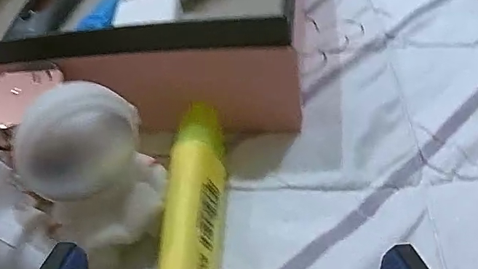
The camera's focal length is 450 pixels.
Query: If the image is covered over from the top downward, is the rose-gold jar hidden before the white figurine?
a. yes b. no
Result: a.
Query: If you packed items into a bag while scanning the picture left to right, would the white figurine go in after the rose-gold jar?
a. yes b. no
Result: a.
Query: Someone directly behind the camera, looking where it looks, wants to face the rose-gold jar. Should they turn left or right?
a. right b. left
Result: b.
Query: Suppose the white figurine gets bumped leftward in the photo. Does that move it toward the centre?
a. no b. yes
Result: a.
